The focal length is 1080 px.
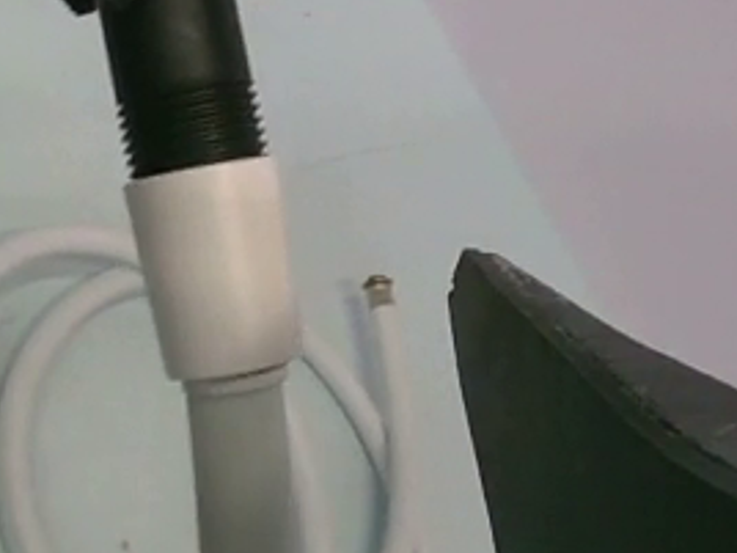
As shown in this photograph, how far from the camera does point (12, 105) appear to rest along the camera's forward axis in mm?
490

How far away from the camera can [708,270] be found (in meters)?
0.750

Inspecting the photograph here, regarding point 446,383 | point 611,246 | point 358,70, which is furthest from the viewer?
point 611,246

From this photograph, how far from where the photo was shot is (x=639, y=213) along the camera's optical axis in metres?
0.769

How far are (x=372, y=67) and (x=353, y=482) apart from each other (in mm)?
303

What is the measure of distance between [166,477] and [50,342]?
7.6 centimetres

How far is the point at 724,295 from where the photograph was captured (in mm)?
748

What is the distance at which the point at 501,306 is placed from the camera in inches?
5.12

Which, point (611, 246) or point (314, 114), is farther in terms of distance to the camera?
point (611, 246)

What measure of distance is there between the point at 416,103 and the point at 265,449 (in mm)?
613

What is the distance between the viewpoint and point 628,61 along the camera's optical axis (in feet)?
2.456

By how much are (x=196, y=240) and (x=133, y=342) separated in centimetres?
35.2

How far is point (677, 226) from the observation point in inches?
29.75

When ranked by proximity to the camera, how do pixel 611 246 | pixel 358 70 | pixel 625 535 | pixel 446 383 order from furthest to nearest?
pixel 611 246 → pixel 358 70 → pixel 446 383 → pixel 625 535

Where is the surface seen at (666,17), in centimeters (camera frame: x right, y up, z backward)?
(19.5, 17.2, -72.7)

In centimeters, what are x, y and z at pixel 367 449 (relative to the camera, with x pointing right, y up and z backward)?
(-0.3, -8.6, -56.0)

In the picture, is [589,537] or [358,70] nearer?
[589,537]

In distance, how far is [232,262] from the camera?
0.145 m

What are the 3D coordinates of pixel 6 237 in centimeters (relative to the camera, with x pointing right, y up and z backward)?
(-15.9, 1.6, -45.9)

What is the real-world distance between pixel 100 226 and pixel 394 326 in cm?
18.3

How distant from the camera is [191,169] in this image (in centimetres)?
14.3

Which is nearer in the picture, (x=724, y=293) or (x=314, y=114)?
(x=314, y=114)

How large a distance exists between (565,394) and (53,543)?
0.351 meters
